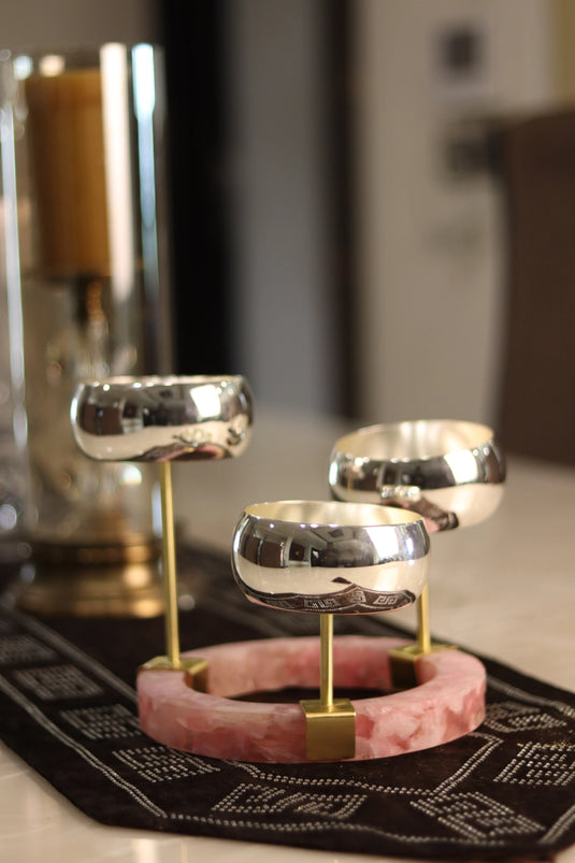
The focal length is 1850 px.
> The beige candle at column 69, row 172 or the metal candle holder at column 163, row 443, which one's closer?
the metal candle holder
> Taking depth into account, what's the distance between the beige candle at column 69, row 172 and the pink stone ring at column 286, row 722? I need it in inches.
26.6 in
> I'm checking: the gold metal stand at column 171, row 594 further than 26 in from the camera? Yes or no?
yes
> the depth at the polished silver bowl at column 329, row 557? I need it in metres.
1.105 m
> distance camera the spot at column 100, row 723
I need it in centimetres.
128.2 cm
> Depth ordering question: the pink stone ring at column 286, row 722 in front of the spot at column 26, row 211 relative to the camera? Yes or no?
yes
